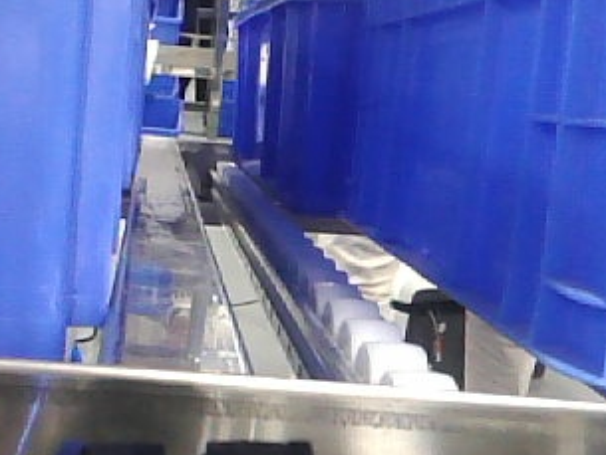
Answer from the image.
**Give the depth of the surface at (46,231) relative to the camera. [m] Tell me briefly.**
Seen from the camera, the surface at (46,231) lies at a depth of 0.248 metres.

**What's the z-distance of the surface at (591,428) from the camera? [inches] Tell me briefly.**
Seen from the camera, the surface at (591,428) lies at a depth of 9.7 inches.

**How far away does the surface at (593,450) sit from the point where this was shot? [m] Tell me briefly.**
The camera sees the surface at (593,450) at a depth of 0.247 metres.

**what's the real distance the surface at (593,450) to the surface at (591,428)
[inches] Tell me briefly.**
The real-world distance between the surface at (593,450) and the surface at (591,428) is approximately 0.2 inches.

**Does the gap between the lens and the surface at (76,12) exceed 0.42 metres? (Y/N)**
N

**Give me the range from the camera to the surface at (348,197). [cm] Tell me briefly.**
Looking through the camera, the surface at (348,197) is about 70.2 centimetres away.

